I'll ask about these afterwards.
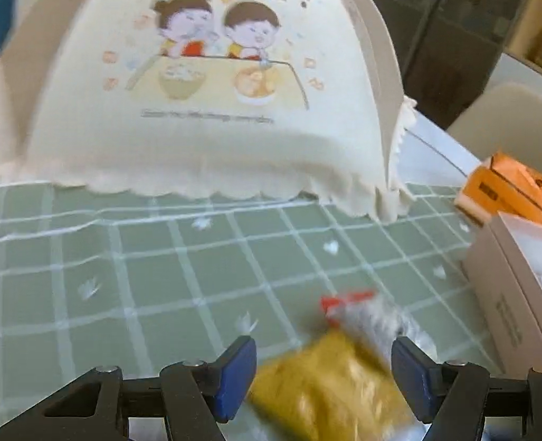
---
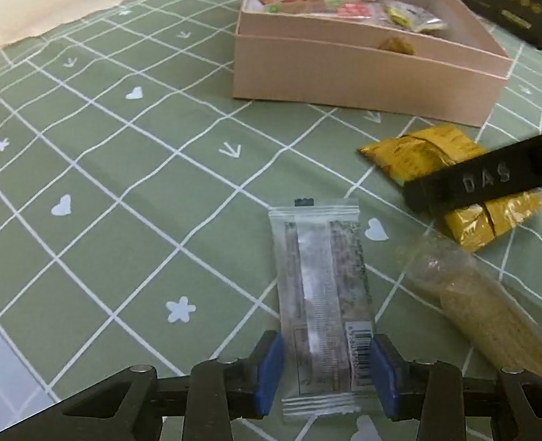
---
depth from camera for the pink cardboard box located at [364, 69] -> 0.245 meters
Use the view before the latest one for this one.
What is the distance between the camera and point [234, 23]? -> 0.340 meters
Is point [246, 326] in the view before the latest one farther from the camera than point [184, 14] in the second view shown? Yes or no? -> no
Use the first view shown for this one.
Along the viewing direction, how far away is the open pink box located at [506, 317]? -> 0.273 meters
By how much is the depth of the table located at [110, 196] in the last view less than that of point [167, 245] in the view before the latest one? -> 0.079 meters
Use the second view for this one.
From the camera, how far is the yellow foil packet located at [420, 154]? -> 0.221 meters
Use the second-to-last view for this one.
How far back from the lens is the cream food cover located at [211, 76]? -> 0.337 meters
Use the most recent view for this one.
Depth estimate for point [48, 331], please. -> 0.158 meters
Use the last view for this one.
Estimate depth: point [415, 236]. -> 0.205 meters
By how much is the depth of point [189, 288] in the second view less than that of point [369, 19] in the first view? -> 0.394 meters
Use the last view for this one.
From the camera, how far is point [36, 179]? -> 0.215 meters
